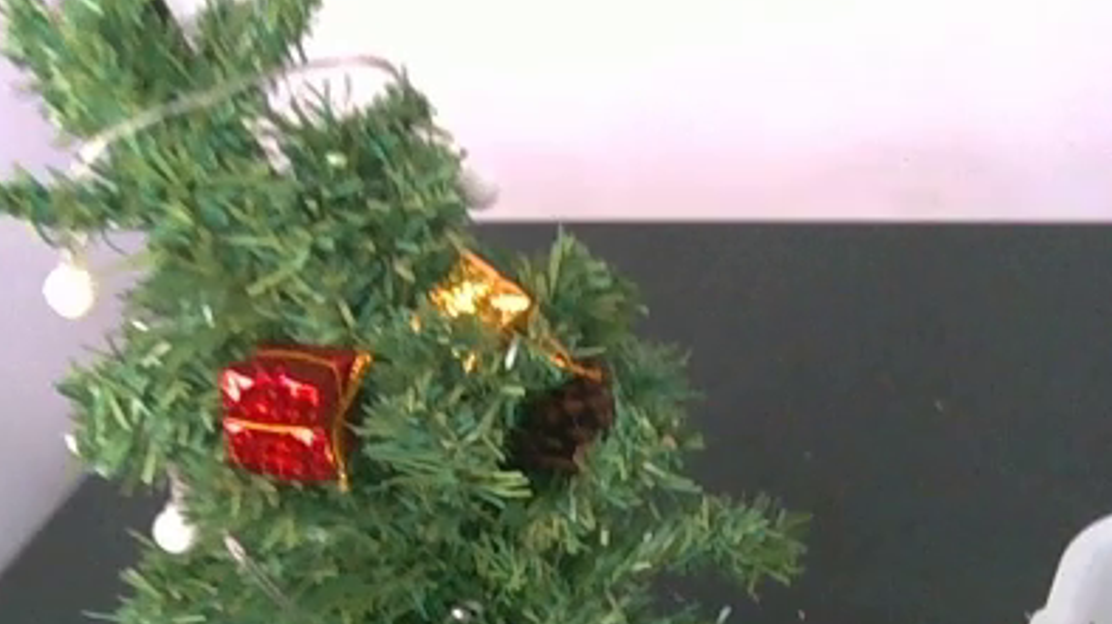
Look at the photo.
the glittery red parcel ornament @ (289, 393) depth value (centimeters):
32.1
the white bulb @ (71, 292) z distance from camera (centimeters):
34.3
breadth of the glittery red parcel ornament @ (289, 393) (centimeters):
3.6
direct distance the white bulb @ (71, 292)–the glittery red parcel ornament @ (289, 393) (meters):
0.081
